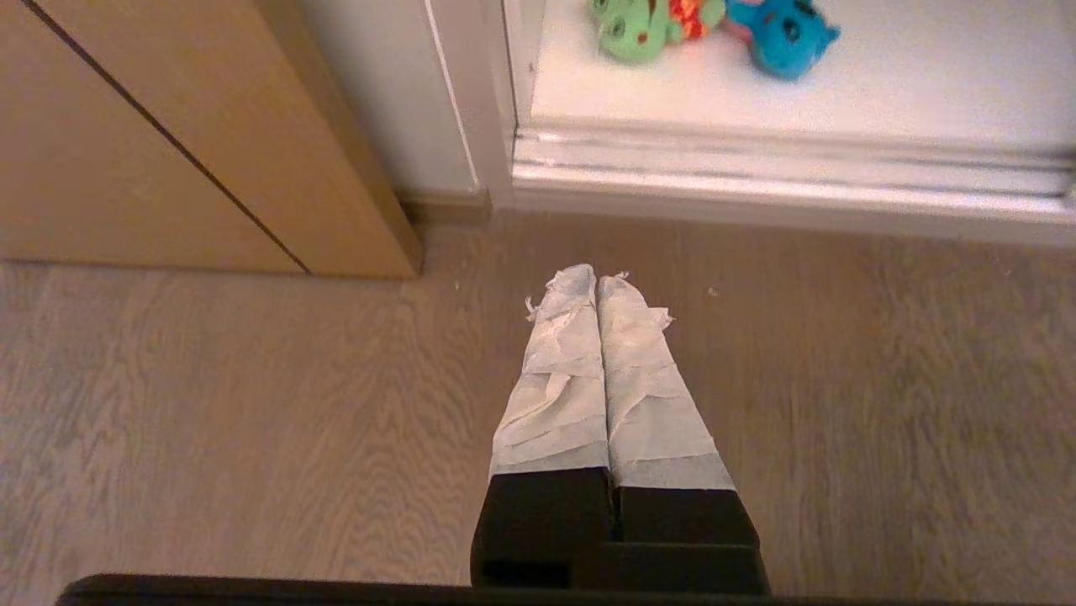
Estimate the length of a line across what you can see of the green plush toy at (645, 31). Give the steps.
True size ≈ 15.3 cm
Endpoints: (598, 31), (709, 31)
Size in the image = 709 - 598 = 111 px
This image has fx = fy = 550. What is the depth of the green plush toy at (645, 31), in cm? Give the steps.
Distance = focal length * true size / size in the image = 550 * 15.3 / 111 = 75.8 cm
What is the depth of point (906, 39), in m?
0.771
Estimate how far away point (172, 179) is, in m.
0.547
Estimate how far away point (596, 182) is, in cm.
72.9
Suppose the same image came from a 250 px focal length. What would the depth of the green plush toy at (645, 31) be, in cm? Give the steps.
Distance = focal length * true size / size in the image = 250 * 15.3 / 111 = 34.5 cm
